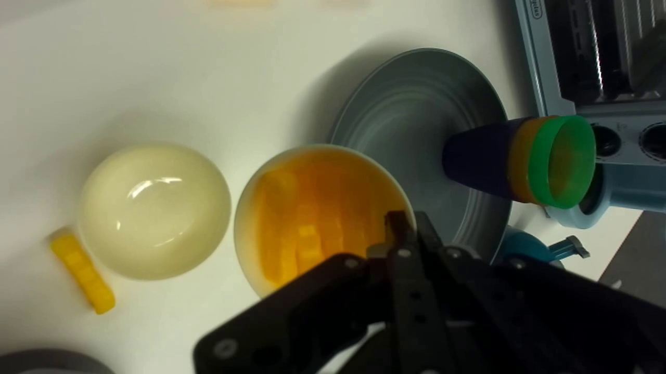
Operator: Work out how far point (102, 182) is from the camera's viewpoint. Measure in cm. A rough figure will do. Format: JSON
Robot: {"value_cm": 21}
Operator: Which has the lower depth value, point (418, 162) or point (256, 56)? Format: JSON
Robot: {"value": "point (256, 56)"}
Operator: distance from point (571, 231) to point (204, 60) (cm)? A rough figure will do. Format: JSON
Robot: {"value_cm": 57}
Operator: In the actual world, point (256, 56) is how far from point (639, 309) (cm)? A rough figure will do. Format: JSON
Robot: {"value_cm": 26}
